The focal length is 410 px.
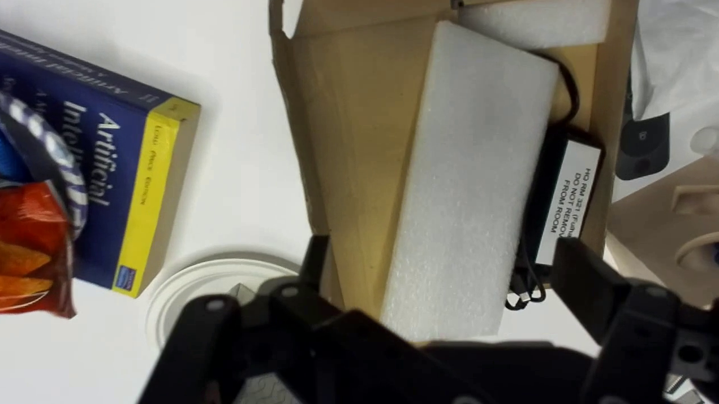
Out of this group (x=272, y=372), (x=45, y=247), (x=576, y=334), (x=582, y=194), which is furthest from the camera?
(x=576, y=334)

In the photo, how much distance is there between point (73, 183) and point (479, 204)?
0.309 metres

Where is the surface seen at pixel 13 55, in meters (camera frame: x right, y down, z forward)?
(-0.257, -0.109, 0.310)

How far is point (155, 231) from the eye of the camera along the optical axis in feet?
1.204

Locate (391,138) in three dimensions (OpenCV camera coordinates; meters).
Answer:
(0.024, -0.048, 0.311)

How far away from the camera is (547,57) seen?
0.334 metres

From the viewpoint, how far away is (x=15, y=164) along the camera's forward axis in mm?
301

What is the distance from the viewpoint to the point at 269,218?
407mm

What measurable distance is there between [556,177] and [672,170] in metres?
0.134

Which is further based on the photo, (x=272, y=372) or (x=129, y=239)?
(x=129, y=239)

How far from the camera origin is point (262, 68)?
34.6 centimetres

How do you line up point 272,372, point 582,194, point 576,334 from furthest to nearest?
point 576,334 → point 582,194 → point 272,372

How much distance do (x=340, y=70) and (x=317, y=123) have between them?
38mm

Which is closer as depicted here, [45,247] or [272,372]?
[272,372]

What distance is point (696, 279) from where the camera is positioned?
0.295 metres

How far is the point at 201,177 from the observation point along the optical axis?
39.1cm

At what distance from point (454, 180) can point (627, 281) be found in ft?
0.649

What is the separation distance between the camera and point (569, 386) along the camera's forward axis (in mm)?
83

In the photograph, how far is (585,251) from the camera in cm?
14.0

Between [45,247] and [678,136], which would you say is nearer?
[45,247]

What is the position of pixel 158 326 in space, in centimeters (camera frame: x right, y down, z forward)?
(-21.5, 13.4, 44.6)

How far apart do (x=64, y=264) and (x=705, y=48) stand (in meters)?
0.518

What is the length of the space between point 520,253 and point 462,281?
0.059 m
